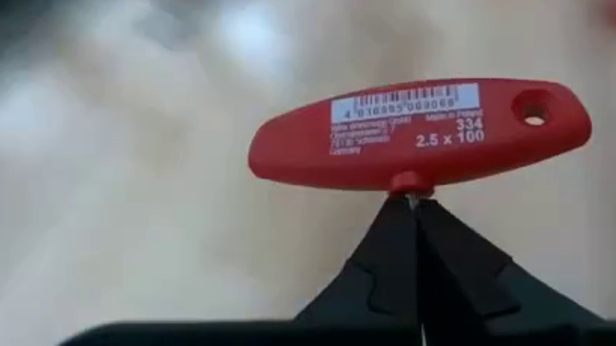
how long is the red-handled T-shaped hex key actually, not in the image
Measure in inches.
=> 3.0 in
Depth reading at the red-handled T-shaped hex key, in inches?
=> 4.1 in
